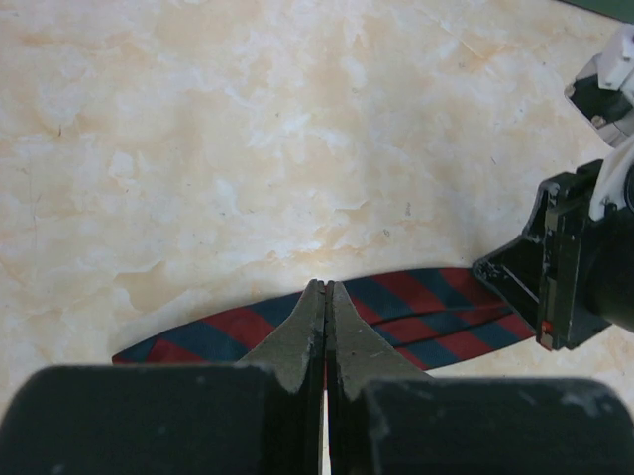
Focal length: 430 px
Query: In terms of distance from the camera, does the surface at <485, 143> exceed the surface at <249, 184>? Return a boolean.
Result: True
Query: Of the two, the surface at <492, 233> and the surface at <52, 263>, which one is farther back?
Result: surface at <492, 233>
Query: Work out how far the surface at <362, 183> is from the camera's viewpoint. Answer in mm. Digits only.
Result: 315
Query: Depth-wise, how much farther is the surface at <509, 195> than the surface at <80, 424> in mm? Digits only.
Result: 319
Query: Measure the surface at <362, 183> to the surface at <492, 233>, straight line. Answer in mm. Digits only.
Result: 118
